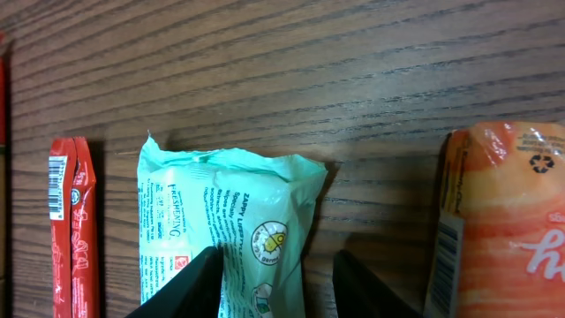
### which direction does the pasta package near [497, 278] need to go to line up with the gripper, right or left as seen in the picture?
left

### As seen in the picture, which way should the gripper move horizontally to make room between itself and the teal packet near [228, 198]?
right

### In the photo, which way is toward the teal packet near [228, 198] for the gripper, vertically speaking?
up

